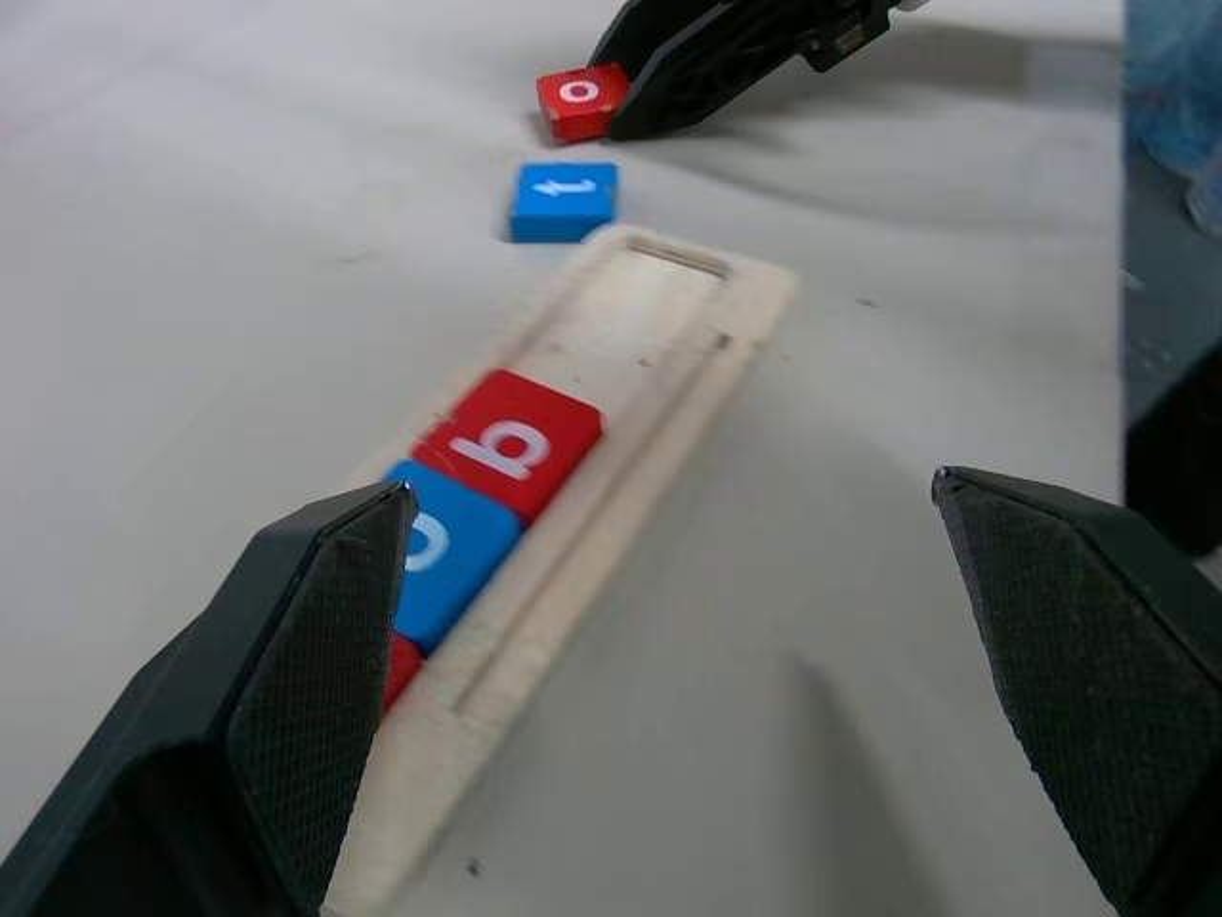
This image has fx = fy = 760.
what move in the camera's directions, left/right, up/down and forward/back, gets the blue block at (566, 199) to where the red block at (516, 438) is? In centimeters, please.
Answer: 0.6 left / 7.1 down / 6.0 back
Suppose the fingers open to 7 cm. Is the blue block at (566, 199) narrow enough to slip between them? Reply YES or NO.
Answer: YES.
